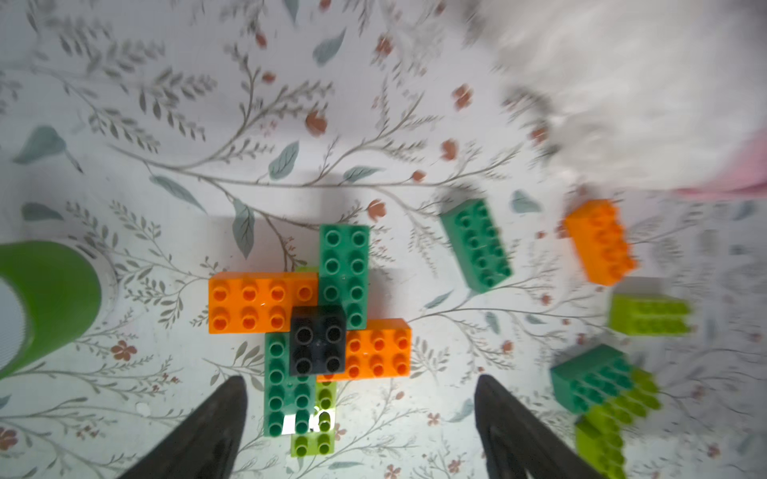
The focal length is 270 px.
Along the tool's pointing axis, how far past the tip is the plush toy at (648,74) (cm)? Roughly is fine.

About 7 cm.

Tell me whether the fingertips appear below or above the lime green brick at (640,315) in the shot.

In the shot, the fingertips are below the lime green brick at (640,315).

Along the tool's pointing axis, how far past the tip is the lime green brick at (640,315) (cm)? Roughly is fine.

About 12 cm.

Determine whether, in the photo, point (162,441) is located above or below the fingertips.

Point (162,441) appears below the fingertips in the photo.

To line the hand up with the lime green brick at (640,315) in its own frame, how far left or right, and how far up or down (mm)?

Move the gripper 239 mm right and 73 mm down.

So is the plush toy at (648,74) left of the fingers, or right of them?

Right, no doubt.

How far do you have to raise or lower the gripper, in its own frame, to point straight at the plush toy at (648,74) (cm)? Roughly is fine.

The gripper's vertical error to the plush toy at (648,74), expressed in its own frame, is 9 cm up.

